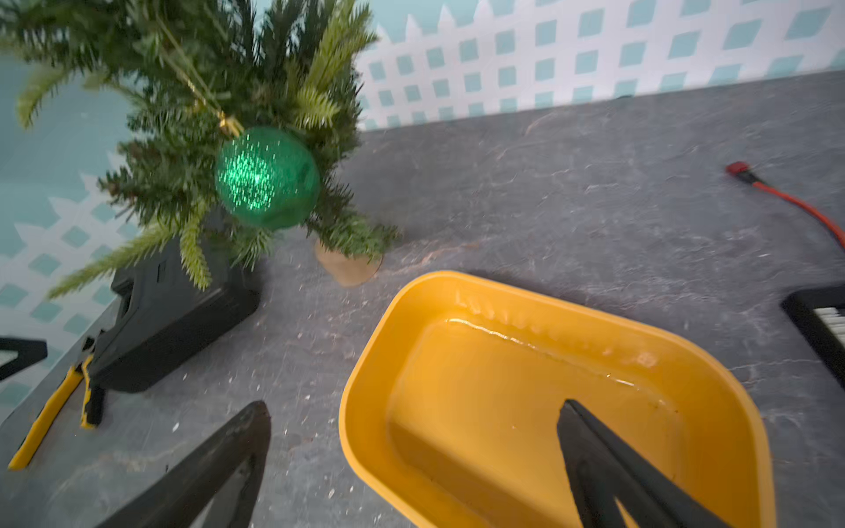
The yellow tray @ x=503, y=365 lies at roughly 0.274 meters from the camera.
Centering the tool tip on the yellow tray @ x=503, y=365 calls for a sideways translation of 0.075 meters to the right.
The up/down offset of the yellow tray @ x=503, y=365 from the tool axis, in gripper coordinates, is 0.120 meters down.
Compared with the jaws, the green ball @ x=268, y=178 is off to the left.
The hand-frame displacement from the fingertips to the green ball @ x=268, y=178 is 0.090 meters to the left, 0.050 meters up and 0.106 meters forward.
